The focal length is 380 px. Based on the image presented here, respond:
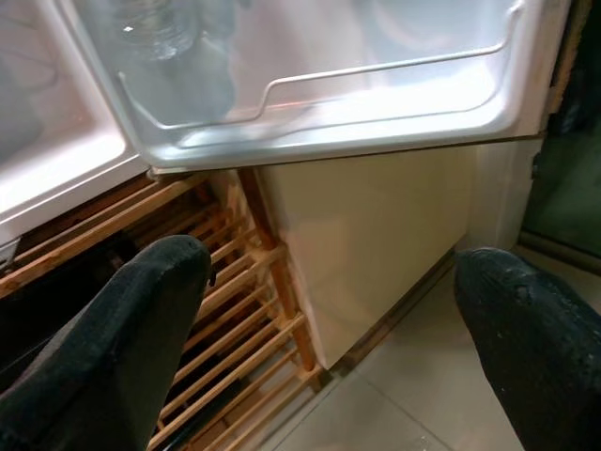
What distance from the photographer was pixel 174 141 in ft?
1.21

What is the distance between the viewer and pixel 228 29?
1.065 feet

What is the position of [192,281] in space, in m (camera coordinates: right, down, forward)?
(-0.025, 0.014, 0.090)

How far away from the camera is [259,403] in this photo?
0.84 metres

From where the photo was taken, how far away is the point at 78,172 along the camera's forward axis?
45.1 centimetres

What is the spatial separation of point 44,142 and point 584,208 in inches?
44.18

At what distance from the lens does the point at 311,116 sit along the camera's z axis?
1.095 feet

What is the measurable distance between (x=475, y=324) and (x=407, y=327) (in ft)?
2.87

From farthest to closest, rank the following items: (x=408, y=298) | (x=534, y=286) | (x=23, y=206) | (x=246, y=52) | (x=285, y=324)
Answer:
(x=408, y=298)
(x=285, y=324)
(x=23, y=206)
(x=246, y=52)
(x=534, y=286)

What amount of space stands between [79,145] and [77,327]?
534 millimetres

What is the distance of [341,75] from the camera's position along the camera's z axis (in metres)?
0.31

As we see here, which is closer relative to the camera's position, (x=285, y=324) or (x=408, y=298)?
(x=285, y=324)

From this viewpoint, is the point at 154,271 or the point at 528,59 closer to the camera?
the point at 154,271

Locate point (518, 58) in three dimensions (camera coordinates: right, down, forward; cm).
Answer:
(14.2, -10.5, 24.6)

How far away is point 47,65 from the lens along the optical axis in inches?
20.86

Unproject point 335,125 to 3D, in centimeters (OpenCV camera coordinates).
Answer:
(3.0, -8.1, 32.3)

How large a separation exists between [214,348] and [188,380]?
81 millimetres

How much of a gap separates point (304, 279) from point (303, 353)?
22.4 cm

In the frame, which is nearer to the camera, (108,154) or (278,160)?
(278,160)

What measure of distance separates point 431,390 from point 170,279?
2.910 feet

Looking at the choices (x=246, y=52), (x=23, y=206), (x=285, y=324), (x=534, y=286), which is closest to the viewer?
(x=534, y=286)

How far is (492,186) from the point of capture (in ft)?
2.90

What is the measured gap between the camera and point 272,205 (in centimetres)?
57.7
